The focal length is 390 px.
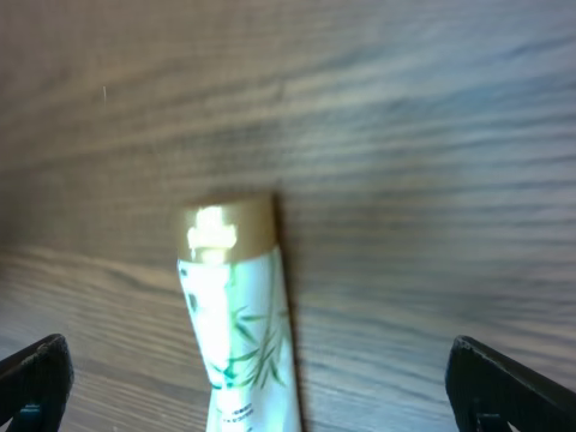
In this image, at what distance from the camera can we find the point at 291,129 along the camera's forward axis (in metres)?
0.200

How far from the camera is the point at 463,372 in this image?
0.091 meters

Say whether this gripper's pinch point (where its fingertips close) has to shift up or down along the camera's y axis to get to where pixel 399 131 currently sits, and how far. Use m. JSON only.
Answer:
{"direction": "up", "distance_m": 0.074}

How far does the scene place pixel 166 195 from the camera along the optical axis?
0.225 m

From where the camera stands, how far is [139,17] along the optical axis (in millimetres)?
215

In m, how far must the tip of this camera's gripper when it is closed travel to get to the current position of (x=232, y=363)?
0.090

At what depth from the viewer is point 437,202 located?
0.610 feet

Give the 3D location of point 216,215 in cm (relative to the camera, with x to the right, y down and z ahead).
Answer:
(-3.2, 0.0, 16.9)

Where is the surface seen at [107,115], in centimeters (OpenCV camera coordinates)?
(-11.1, -6.1, 22.9)

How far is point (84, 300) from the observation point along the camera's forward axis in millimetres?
252

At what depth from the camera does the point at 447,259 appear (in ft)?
0.616

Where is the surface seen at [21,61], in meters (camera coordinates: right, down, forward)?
(-0.178, -0.103, 0.243)

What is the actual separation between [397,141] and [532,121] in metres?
0.054

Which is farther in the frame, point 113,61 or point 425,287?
point 113,61

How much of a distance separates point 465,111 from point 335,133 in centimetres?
5.8

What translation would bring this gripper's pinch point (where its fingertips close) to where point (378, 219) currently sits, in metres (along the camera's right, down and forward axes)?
(0.052, -0.033, 0.099)

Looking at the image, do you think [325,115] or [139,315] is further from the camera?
[139,315]

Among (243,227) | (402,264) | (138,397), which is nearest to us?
(243,227)

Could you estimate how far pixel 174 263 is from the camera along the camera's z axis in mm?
229

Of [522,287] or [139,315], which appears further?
[139,315]

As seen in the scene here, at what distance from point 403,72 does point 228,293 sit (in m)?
0.128

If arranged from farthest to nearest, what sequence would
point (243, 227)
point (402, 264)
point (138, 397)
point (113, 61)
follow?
1. point (138, 397)
2. point (113, 61)
3. point (402, 264)
4. point (243, 227)

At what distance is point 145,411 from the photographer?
0.249 metres

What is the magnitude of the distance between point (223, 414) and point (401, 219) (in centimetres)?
12.6

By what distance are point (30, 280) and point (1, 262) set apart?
0.099 ft

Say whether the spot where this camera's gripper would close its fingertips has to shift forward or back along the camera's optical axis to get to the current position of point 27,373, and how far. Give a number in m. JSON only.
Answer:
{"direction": "back", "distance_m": 0.020}
